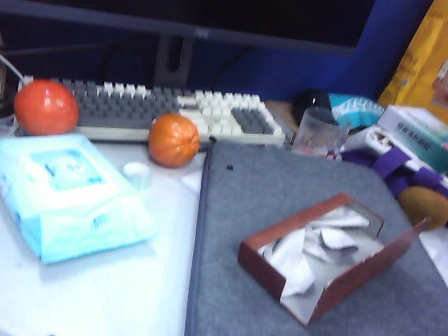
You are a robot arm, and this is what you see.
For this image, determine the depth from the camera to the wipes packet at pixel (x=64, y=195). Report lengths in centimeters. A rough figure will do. approximately 38 centimeters
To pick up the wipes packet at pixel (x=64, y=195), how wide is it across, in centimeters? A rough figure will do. approximately 12 centimeters
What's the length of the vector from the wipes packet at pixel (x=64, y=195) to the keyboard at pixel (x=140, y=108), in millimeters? approximately 267 millimeters
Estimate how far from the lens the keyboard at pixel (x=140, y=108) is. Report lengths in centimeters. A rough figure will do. approximately 60 centimeters
